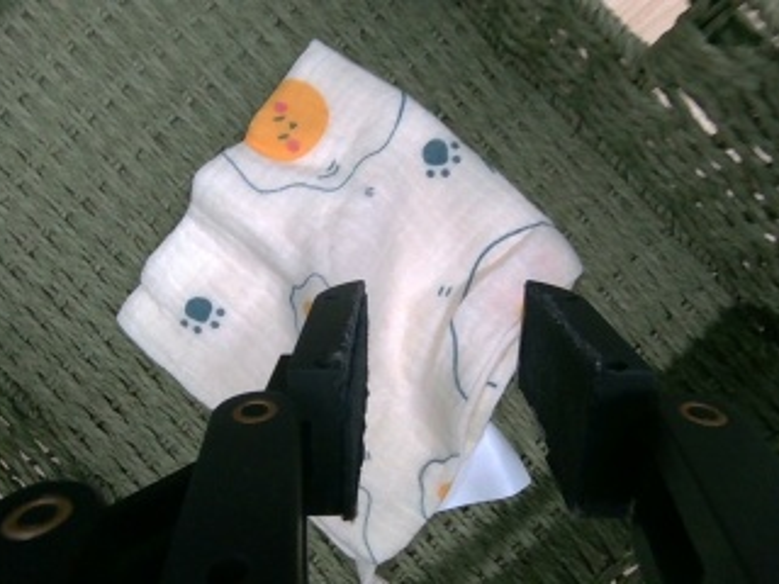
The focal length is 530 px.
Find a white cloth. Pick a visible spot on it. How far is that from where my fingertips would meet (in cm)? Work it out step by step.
Where the fingertips would meet: pixel (444, 327), depth ≈ 11.4 cm
White cloth: pixel (351, 195), depth ≈ 19.8 cm
Forward = object depth - fingertip depth = 19.8 - 11.4 = 8.4 cm
Right of the fingertips ≈ -2.7 cm
Down from the fingertips ≈ -4.4 cm
Distance = sqrt(forward^2 + right^2 + down^2) = sqrt(8.4^2 + (-2.7)^2 + (-4.4)^2) = 9.9 cm
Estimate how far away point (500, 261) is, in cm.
20.0
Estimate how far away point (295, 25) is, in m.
0.219
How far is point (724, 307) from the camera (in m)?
0.215
